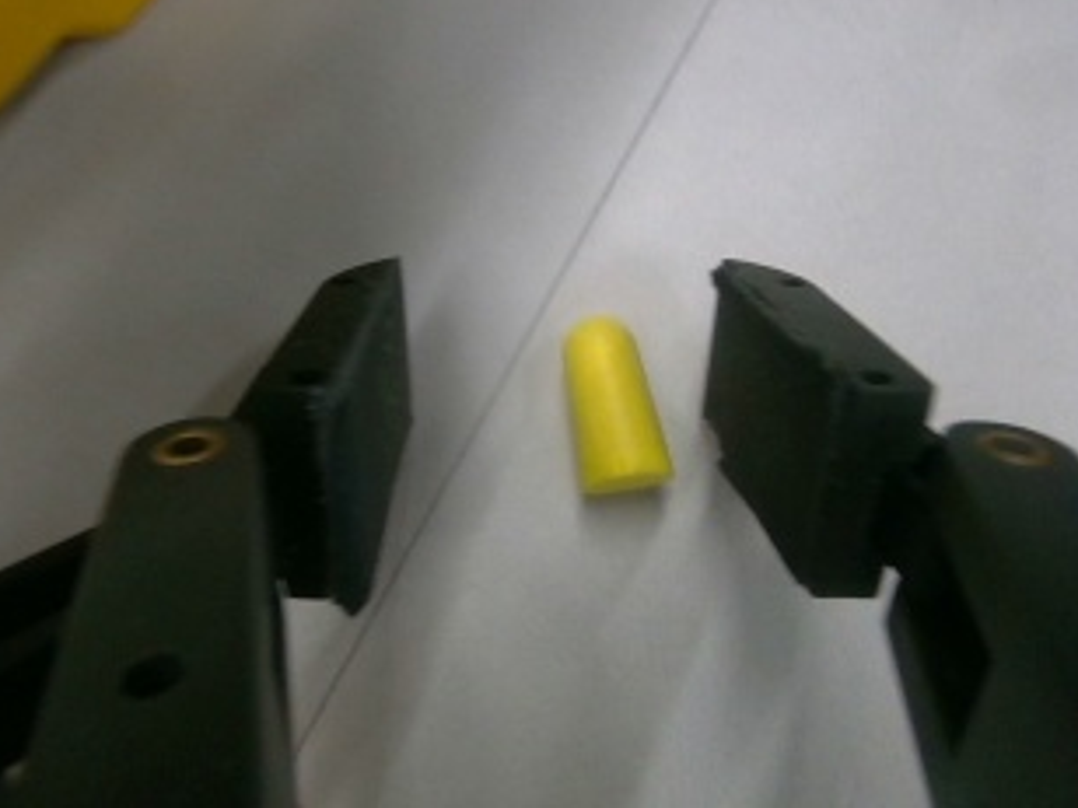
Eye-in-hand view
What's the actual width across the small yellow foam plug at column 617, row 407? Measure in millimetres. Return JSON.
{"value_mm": 11}
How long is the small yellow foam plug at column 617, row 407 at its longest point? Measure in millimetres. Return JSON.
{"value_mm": 25}
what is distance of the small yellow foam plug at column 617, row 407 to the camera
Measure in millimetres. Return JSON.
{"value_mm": 99}
